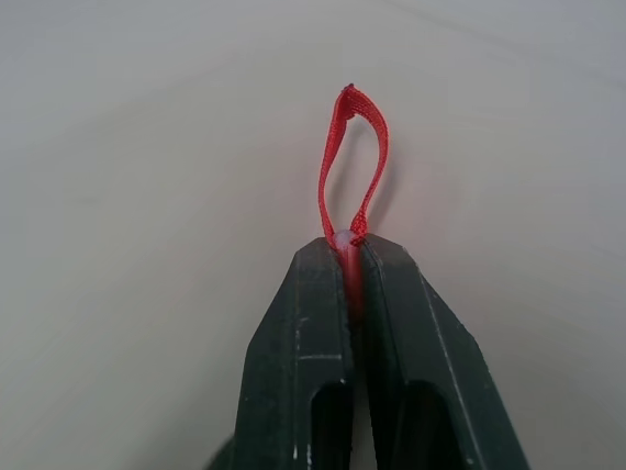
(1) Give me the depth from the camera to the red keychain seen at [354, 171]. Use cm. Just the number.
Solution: 11
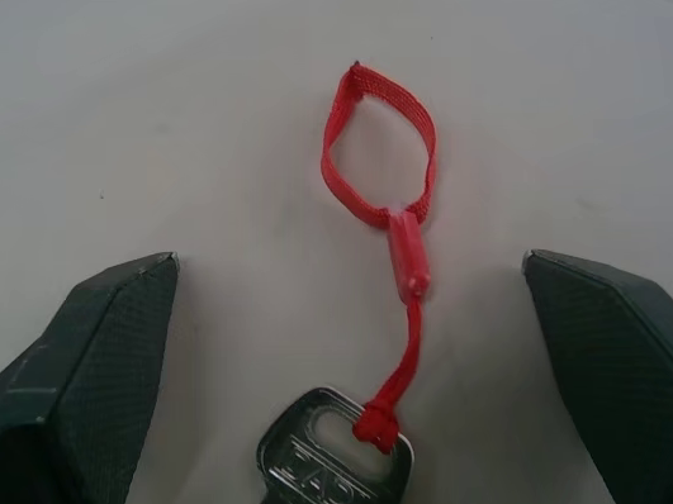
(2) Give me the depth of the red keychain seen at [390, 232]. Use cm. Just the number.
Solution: 11
